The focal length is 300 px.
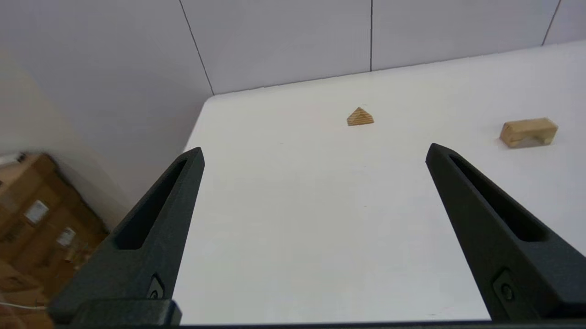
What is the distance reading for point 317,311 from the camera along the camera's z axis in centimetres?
30.7

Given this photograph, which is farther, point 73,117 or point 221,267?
point 73,117

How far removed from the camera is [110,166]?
89.5 centimetres

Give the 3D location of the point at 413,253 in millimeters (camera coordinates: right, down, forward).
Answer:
(134, 99, 341)

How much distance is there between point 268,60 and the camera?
691 millimetres

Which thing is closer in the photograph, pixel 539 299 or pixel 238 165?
pixel 539 299

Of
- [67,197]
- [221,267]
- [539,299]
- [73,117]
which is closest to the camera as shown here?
[539,299]

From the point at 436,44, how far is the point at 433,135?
1.010 feet

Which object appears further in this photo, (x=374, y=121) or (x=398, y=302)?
(x=374, y=121)

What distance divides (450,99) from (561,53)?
318mm

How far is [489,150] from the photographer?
45.1 cm

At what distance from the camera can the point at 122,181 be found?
94.1 cm

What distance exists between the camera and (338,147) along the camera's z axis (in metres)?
0.509

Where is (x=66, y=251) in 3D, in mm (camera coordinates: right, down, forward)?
(-771, 276, 974)

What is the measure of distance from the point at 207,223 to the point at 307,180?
0.527 feet

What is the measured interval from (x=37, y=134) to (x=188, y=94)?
0.511m

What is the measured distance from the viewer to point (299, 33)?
653 mm

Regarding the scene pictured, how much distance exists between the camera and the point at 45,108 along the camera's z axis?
2.624ft

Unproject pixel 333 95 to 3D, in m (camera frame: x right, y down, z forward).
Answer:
(0.080, -0.161, 0.650)

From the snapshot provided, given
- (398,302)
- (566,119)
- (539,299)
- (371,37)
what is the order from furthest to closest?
(371,37)
(566,119)
(398,302)
(539,299)

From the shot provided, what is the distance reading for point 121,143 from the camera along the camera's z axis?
839 millimetres

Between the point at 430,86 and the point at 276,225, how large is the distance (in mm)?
456

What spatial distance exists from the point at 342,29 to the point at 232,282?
22.22 inches
